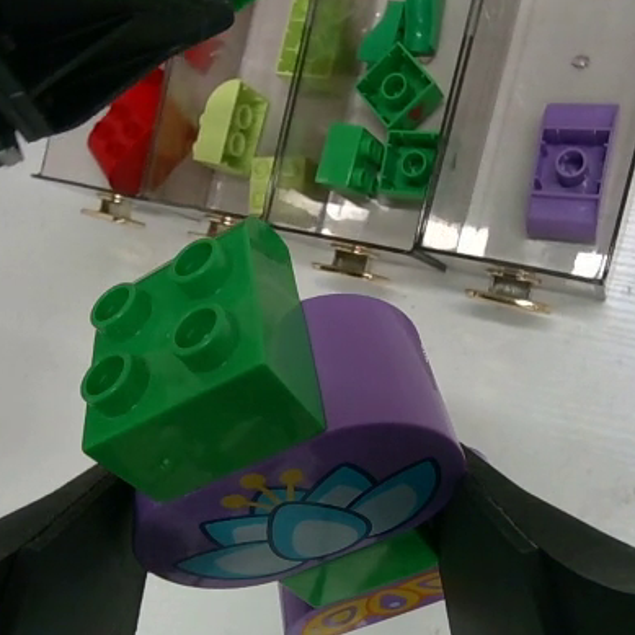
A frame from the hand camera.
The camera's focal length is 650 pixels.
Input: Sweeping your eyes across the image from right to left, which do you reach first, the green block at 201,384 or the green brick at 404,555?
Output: the green brick
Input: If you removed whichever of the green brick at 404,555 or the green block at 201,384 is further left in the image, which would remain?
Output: the green brick
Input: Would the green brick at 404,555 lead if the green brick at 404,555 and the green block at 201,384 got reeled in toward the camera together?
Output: no
